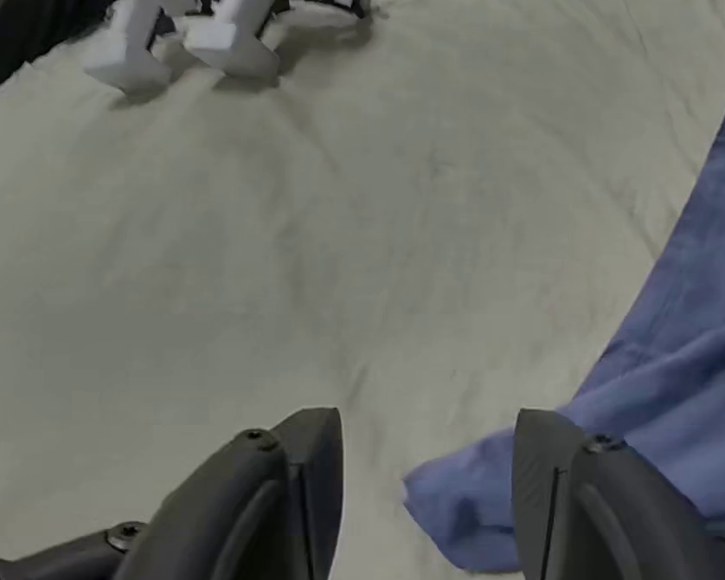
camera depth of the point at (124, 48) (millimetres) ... 460
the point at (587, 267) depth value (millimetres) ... 290
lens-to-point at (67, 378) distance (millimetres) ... 303
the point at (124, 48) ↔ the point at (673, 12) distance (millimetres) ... 683
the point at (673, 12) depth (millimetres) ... 479
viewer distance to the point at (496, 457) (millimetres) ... 224
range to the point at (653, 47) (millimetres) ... 433
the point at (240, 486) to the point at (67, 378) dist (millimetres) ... 291
